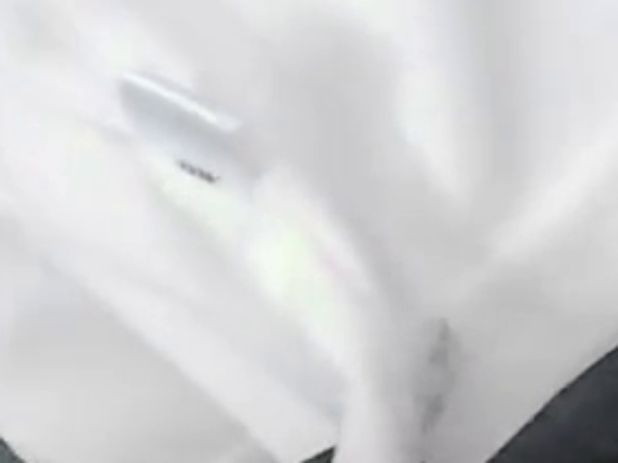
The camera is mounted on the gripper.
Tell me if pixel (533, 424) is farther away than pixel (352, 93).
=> Yes.
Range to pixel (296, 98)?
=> The z-distance from the camera to pixel (296, 98) is 5.8 in.
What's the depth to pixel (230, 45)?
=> Pixel (230, 45) is at a depth of 5.8 in.
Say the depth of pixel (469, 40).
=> In camera coordinates, pixel (469, 40) has a depth of 5.5 in.
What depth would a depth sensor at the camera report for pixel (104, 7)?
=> The distance between the lens and pixel (104, 7) is 5.9 in.
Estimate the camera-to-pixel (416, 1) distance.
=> Pixel (416, 1) has a depth from the camera of 5.5 in.
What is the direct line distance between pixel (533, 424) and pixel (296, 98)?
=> Pixel (533, 424) and pixel (296, 98) sit about 2.9 in from each other.
